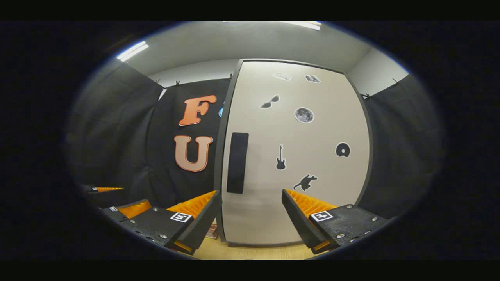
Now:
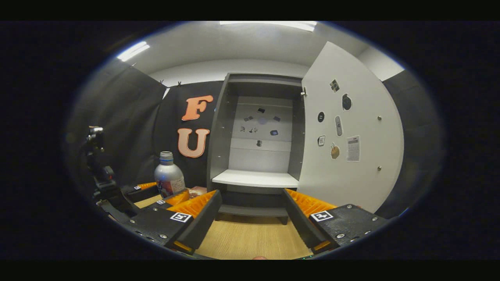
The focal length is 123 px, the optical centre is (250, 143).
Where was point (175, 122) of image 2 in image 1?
[171, 128]
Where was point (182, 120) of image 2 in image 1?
[179, 125]
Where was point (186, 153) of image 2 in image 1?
[185, 166]
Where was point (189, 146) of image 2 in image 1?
[188, 157]
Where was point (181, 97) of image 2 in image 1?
[179, 99]
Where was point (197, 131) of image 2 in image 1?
[197, 139]
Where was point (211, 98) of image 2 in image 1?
[214, 98]
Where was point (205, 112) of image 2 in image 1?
[207, 116]
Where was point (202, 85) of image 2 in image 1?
[203, 84]
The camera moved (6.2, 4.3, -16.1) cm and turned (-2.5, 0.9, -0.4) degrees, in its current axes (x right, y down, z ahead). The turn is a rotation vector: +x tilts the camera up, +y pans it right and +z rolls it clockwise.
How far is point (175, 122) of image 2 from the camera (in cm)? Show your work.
Same point in image 1: (171, 128)
Lens distortion: too large to triangulate
Depth by eye ~ 98.3 cm
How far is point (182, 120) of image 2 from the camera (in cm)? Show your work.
Same point in image 1: (179, 125)
Lens distortion: too large to triangulate
Depth by eye ~ 99.2 cm
